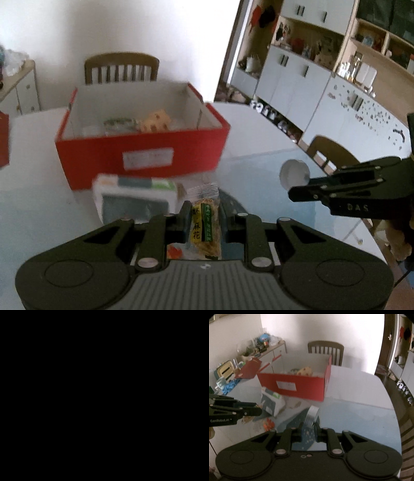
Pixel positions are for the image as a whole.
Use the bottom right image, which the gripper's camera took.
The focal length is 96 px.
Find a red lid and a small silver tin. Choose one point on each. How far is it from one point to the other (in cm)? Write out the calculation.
Red lid: at (248, 368), depth ≈ 55.4 cm
Small silver tin: at (312, 416), depth ≈ 13.6 cm
Offset across the image ≈ 51.0 cm
Depth offset = 55.4 - 13.6 = 41.8 cm
Straight-line distance = √(offset across the image² + depth offset²) = √(51.0² + 41.8²) = 65.9 cm
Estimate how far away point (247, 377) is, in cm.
52.0
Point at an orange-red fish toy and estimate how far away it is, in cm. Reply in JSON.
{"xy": [268, 424], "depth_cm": 27.9}
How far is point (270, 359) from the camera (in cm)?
92.3
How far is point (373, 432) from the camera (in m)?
0.247
